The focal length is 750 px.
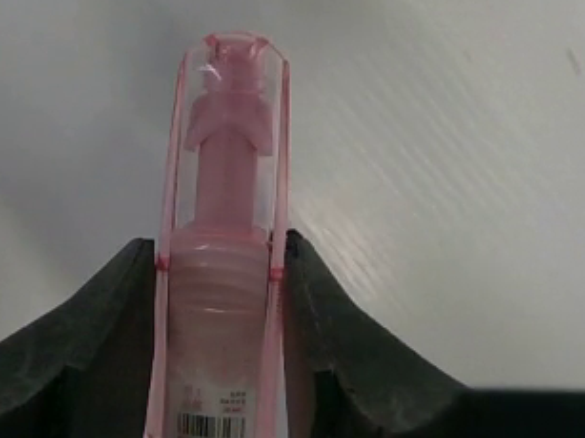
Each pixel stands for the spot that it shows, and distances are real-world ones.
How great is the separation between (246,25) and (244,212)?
0.140 m

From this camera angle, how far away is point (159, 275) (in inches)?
5.38

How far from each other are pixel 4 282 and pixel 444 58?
0.164 m

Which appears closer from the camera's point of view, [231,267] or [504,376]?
[231,267]

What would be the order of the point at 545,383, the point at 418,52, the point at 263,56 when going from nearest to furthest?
the point at 263,56 < the point at 545,383 < the point at 418,52

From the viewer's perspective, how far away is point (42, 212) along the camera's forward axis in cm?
24.7

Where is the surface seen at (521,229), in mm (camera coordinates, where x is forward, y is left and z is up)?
(239, -71, -3)

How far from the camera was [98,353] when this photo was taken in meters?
0.088

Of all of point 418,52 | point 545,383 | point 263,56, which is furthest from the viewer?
point 418,52

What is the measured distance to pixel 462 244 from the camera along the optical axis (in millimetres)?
239

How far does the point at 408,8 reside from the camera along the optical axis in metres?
0.254

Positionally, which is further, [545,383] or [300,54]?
[300,54]

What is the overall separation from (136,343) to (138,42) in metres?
0.167

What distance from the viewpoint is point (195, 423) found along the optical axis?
0.459ft

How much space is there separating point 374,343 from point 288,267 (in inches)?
1.44

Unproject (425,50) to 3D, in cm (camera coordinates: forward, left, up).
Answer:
(25.1, -4.5, 5.7)

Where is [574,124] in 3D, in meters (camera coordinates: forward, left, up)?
(0.245, -0.091, 0.031)

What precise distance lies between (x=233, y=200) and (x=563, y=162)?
147 mm

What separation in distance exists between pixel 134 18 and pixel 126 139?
45mm

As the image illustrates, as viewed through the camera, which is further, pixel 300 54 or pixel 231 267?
pixel 300 54

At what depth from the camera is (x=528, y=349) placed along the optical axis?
23.3 cm

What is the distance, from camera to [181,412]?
0.139 meters

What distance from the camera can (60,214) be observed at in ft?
0.809
